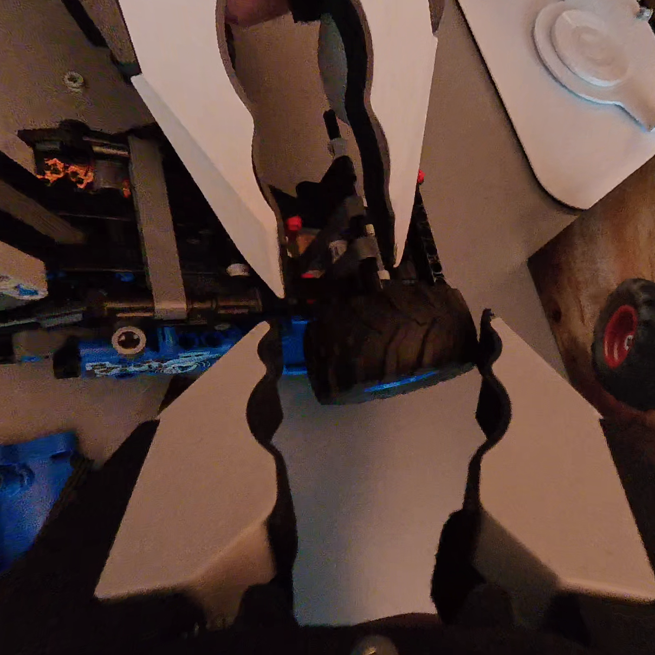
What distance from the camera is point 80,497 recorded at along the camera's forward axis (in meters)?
0.077

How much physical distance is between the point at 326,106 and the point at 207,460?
0.221 metres

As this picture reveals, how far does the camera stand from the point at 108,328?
132mm

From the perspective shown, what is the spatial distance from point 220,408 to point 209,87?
0.075m

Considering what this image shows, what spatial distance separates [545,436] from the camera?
0.262ft

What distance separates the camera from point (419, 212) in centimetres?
16.2

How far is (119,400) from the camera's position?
0.594ft

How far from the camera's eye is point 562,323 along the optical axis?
218mm

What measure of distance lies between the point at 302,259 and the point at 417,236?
1.68 inches

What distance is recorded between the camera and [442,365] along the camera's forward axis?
0.394 feet

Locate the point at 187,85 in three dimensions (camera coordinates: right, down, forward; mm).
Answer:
(-31, -55, 110)

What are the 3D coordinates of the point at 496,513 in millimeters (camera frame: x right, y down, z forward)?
(28, 30, 66)

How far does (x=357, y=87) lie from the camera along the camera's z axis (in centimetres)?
12.5

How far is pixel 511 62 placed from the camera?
0.937ft

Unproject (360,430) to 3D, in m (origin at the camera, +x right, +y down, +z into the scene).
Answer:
(0.016, 0.047, 0.192)
